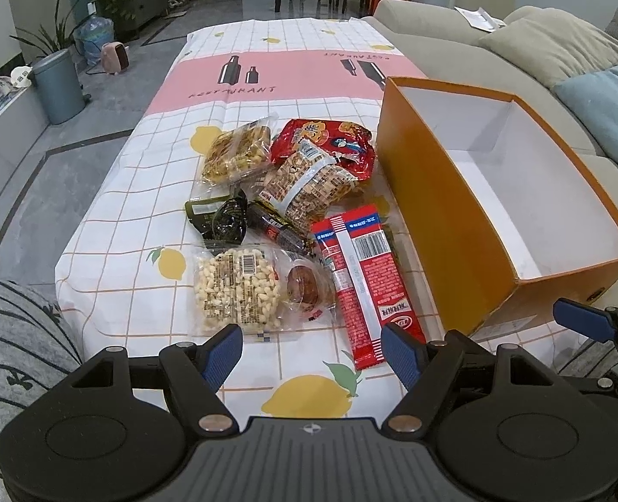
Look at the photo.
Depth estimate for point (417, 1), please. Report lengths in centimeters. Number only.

192.9

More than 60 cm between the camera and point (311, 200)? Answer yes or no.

No

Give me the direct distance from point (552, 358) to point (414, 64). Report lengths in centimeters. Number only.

69.2

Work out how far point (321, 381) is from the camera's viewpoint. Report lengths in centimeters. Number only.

23.4

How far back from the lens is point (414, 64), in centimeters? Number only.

65.2

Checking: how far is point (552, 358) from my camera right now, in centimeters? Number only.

23.5

